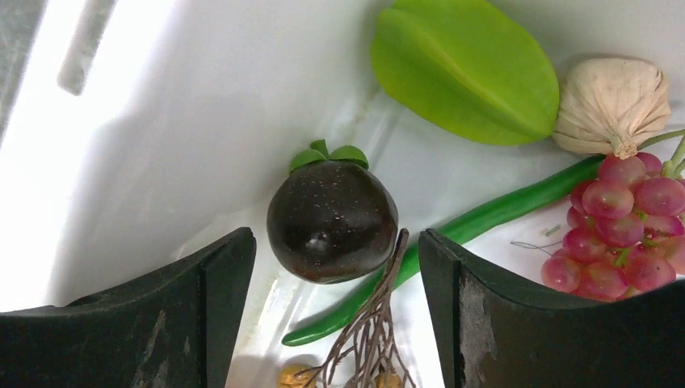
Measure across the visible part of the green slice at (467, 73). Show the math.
Actual size ≈ 8.2 cm
Edge pixels: (374, 73), (555, 73)
Size in the image = 555 - 374 = 181 px
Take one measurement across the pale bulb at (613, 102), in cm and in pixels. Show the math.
Actual size ≈ 4.3 cm
Edge pixels: (608, 154), (618, 57)
Size in the image = √((618 - 608)² + (154 - 57)²) = 98 px
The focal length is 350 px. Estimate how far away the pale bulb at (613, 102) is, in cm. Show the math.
Distance from the camera = focal length × actual size / size in the image = 350 × 4.3 / 98 = 15.4 cm
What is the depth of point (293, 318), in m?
0.218
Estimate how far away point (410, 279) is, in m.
0.210
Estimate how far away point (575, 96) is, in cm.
16.0
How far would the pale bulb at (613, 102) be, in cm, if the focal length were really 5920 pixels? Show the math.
Distance from the camera = focal length × actual size / size in the image = 5920 × 4.3 / 98 = 259.8 cm
